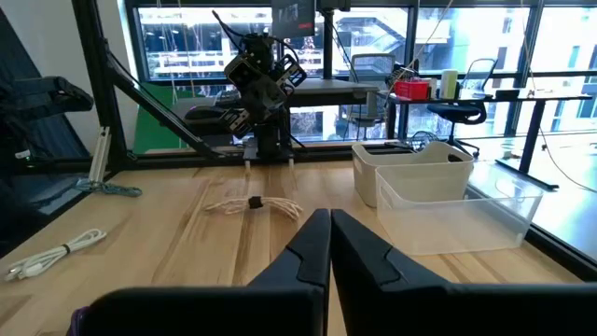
In the photo, the black strap near <256, 204> is found to the left of the gripper.
Aligning the TCP with the white bin near <434, 225> requires a shift to the right.
To be level with the black strap near <256, 204>, the gripper must still advance 36.8 cm.
In the tool frame, the up-or-down offset from the tool line to the white bin near <434, 225> is 14.7 cm down.
